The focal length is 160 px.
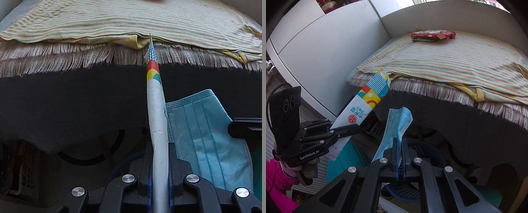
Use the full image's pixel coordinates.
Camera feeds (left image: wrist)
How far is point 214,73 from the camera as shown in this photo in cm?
19.9

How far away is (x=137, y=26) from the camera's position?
19.6 centimetres

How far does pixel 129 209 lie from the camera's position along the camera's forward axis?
0.226 ft

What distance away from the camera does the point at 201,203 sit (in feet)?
0.18

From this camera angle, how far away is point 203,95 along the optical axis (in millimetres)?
156

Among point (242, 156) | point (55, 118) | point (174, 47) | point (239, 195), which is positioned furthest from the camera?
point (55, 118)

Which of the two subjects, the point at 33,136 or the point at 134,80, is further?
the point at 33,136

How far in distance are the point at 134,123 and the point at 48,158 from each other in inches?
24.70

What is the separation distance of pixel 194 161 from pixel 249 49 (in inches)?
8.90

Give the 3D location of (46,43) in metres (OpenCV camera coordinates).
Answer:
(-0.116, -0.082, 0.183)

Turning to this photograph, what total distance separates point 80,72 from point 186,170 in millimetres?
149

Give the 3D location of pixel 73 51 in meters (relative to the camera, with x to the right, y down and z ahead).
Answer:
(-0.071, -0.064, 0.178)

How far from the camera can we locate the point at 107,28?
0.19 metres

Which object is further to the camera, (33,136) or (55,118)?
(33,136)

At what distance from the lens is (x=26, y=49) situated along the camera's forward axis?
0.18m

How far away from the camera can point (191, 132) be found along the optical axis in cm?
15.7

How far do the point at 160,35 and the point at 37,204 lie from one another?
779 millimetres
